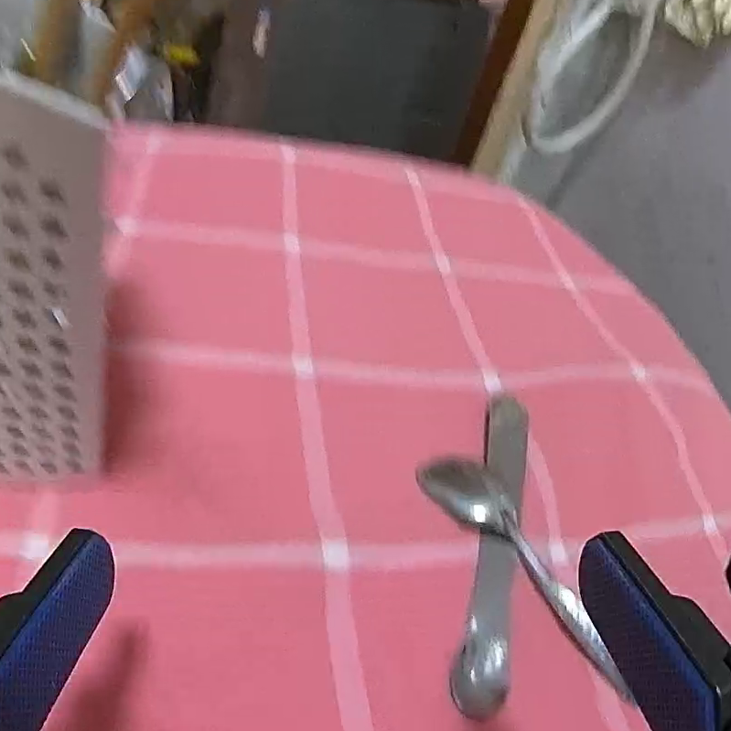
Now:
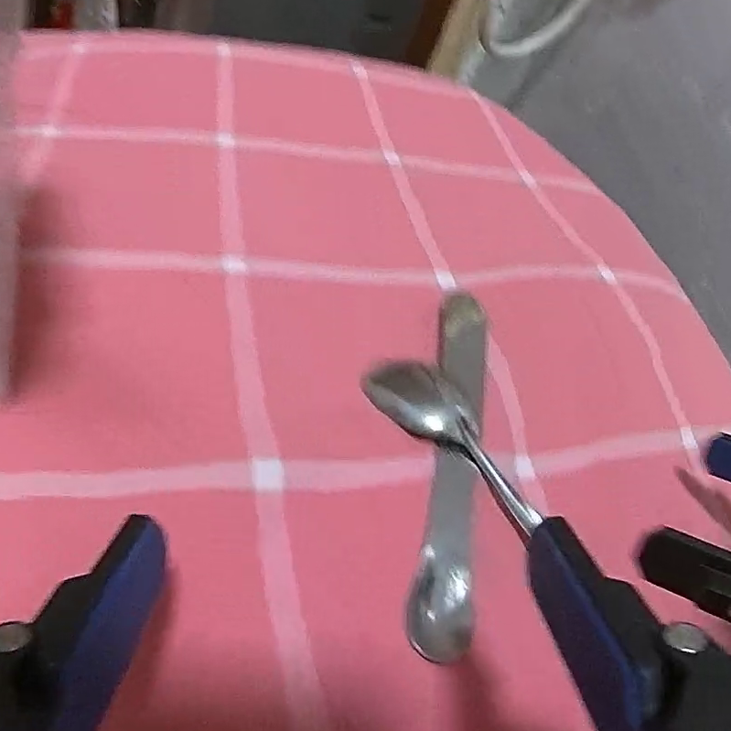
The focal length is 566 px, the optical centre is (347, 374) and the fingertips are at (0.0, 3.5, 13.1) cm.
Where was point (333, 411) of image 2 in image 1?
[391, 500]
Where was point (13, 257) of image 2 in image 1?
[102, 349]
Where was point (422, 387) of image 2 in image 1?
[469, 480]
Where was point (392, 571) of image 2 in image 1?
[441, 641]
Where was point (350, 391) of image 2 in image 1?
[407, 483]
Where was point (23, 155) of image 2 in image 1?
[107, 252]
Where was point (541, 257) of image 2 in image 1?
[579, 358]
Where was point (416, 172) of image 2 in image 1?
[465, 278]
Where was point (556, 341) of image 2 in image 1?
[590, 437]
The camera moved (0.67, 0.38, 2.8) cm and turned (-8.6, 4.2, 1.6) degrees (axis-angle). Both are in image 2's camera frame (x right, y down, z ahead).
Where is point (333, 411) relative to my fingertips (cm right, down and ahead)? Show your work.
In image 1: (391, 500)
Lens distortion: small
Corrected for the turn = (391, 500) rotated by (8.6, -4.2, -1.6) degrees = (351, 412)
Disparity in x = 351 - 333 = 18 px
Pixels from centre = 351 - 347 = 4 px
Depth = (focal length · move right - pixels from centre · move ahead) / disparity = (566 · 0.67 - 4 · 2.8) / 18 = (379.22 - 11.2) / 18 = 368.02 / 18 = 20.4 cm
Right of the camera = (x - centre x) · depth / focal length = (333 - 347) · 20.4 / 566 = -0.5 cm
Down from the camera = (y - centre y) · depth / focal length = (411 - 374) · 20.4 / 566 = 1.3 cm
From the fingertips = (right, down, depth) - fingertips = (-0.5, 1.3, 20.4) - (0.0, 3.5, 13.1) = (-0.5, -2.2, 7.3) cm
If I closed now, would that point be between the fingertips? no
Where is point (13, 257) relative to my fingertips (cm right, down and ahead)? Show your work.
In image 1: (102, 349)
Lens distortion: too large to triangulate
Depth ≈ 18.3 cm
Right of the camera ≈ -12.6 cm
Down from the camera ≈ -4.4 cm
From the fingertips = (right, down, depth) - fingertips = (-12.6, -4.4, 18.3) - (0.0, 3.5, 13.1) = (-12.6, -7.9, 5.2) cm
If I closed now, would that point be between the fingertips? no
